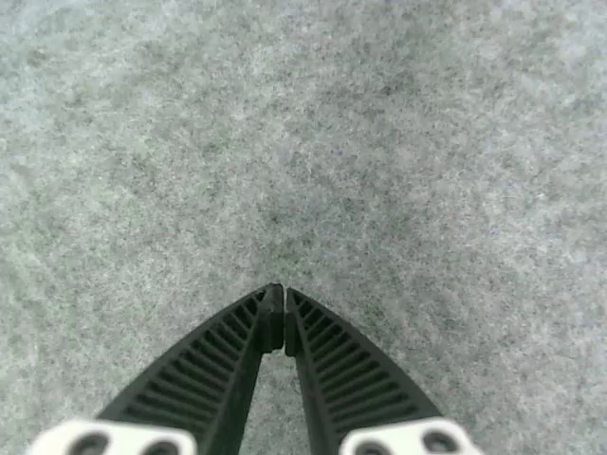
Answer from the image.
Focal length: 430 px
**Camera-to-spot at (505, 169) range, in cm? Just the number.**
13.8

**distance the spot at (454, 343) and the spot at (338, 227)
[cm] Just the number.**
5.1

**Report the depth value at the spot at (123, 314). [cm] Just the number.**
14.3

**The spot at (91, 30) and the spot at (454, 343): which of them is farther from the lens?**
spot at (91, 30)

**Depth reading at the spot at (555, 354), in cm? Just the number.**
13.1

